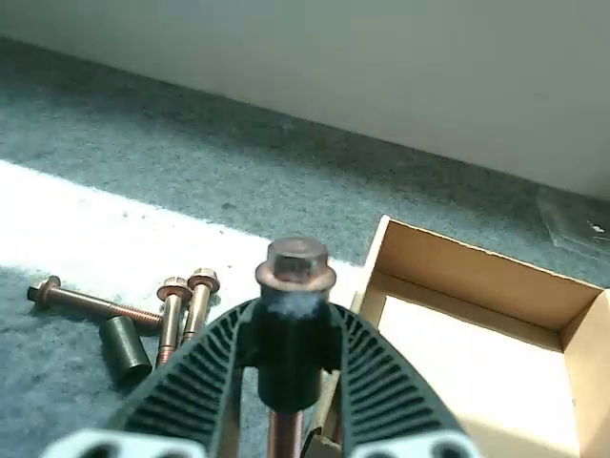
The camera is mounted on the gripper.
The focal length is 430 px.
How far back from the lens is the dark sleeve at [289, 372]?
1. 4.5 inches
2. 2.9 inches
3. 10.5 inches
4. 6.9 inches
1
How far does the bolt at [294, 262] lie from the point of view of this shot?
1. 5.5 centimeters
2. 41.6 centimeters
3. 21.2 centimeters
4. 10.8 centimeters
4
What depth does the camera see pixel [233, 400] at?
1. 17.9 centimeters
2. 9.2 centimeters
2
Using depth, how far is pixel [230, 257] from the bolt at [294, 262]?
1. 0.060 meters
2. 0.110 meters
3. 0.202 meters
3
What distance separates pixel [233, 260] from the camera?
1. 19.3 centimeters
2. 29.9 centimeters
2
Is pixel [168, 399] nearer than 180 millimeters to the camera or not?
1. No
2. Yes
2
